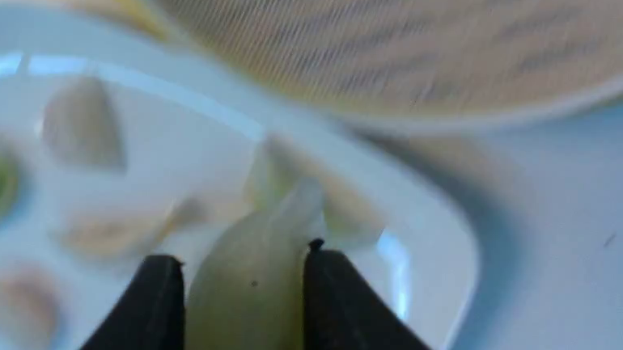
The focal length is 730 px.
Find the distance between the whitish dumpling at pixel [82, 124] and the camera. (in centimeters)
~31 centimeters

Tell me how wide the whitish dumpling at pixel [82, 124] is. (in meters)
~0.03 meters

